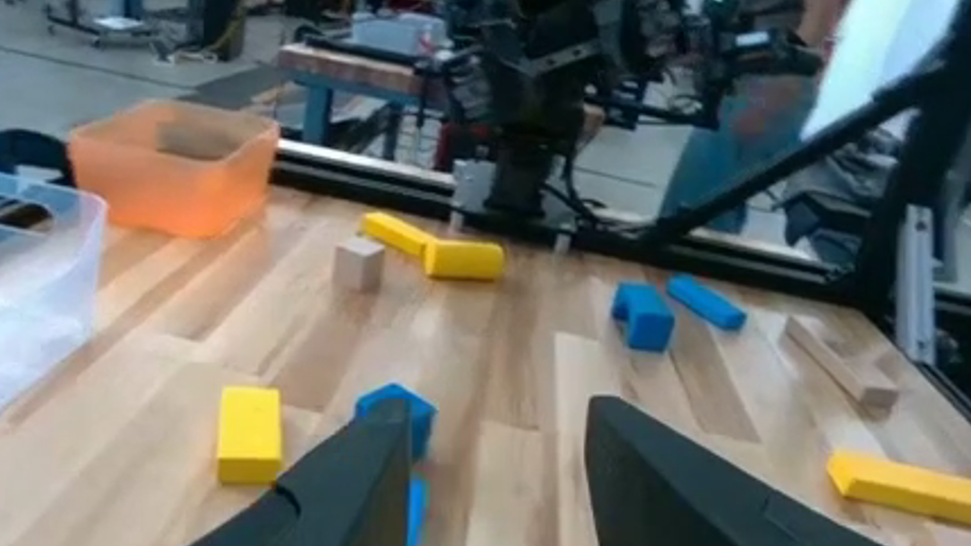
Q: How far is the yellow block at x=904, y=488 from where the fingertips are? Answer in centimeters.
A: approximately 40.9cm
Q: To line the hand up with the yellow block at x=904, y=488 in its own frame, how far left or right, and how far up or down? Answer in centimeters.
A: right by 25.4cm, down by 18.6cm
